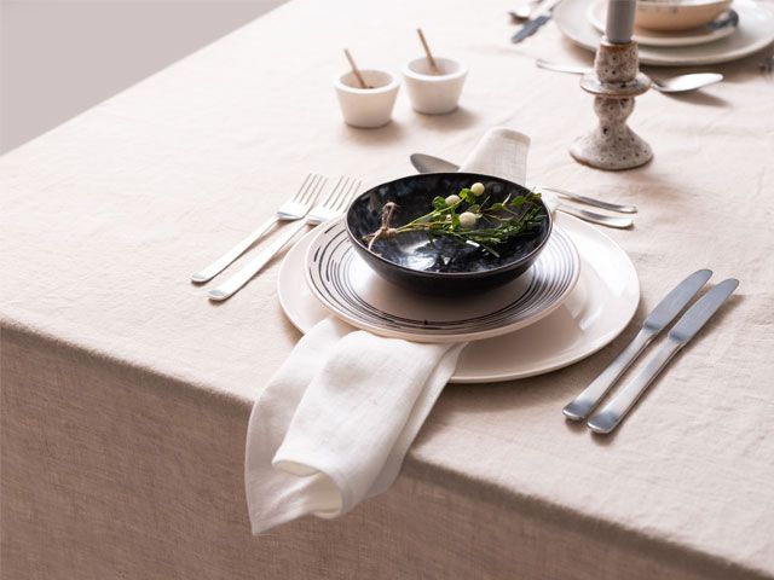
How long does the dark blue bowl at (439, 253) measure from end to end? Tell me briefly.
14.8 cm end to end.

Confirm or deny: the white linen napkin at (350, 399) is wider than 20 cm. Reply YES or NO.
NO

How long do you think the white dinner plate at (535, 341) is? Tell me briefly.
Maybe 25.8 cm.

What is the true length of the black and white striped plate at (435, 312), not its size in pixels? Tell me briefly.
Probably 19.0 cm.

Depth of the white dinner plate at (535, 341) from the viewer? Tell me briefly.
The camera is 116.0 cm from the white dinner plate at (535, 341).

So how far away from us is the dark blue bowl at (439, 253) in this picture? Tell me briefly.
About 121.9 cm from the camera.

